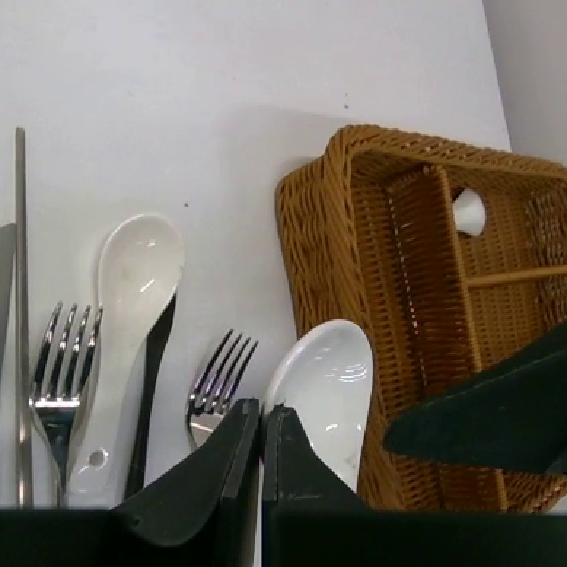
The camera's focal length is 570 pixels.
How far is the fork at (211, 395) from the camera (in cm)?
33.2
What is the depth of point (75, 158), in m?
0.278
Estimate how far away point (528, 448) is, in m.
0.187
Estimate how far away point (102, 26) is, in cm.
29.8
